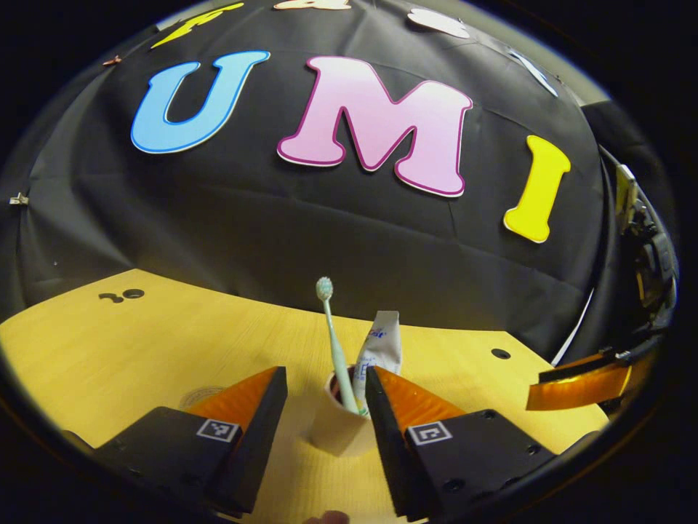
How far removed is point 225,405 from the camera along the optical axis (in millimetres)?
82

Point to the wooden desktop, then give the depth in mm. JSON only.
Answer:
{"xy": [156, 349], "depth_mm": 223}

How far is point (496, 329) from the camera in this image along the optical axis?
553 mm

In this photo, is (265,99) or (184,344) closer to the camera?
(184,344)

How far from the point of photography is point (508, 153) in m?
0.389

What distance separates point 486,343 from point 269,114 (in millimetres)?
741

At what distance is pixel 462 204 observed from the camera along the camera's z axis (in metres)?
0.423

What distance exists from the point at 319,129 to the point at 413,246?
30.6 cm

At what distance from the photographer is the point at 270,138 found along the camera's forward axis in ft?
1.142

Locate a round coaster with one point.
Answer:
[201,395]

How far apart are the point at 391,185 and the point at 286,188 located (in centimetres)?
19.1

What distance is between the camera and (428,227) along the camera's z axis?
43.6cm

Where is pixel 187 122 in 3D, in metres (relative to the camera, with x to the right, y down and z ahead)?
(-0.314, -0.325, 0.300)

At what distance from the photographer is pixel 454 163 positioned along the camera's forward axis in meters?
0.393

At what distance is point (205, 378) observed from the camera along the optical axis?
0.216 meters

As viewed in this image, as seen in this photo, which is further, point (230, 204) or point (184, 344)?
point (230, 204)

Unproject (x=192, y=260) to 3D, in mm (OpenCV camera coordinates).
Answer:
(-347, -5, 433)

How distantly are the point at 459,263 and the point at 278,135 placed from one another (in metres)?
0.459

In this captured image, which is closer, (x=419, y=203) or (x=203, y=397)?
(x=203, y=397)
